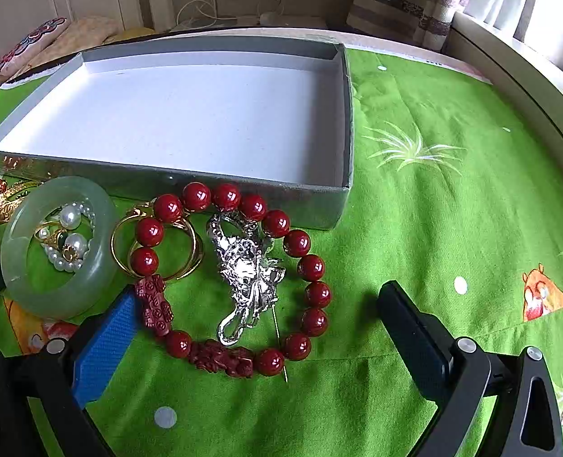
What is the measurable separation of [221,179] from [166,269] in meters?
0.049

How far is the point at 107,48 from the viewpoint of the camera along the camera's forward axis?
0.694 feet

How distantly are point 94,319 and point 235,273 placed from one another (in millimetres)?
57

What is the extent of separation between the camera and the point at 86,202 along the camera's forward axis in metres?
0.118

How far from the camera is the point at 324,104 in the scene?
0.619 feet

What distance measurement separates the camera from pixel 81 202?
121 mm

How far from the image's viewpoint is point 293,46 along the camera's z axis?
21.1 cm

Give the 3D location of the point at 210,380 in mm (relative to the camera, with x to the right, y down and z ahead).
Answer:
(-27, 60, 95)

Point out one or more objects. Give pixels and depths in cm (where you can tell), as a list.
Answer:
- bright green printed cloth (441, 228): 13.6 cm
- pale green jade bangle (57, 246)
- white floor (253, 122): 17.5 cm
- silver ornamental brooch (247, 273): 11.0 cm
- dark red bead bracelet (306, 268)

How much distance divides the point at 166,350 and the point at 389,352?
0.300ft

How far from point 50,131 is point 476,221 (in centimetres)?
33.6

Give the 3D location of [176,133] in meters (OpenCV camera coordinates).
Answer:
(-0.069, -0.062, 0.167)

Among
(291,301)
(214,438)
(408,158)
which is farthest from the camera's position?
(408,158)

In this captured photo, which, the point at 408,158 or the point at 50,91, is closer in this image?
the point at 408,158

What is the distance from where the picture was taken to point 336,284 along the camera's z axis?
0.119 meters

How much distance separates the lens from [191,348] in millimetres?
97

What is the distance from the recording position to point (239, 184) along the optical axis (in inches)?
4.33

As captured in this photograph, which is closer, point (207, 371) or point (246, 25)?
point (207, 371)
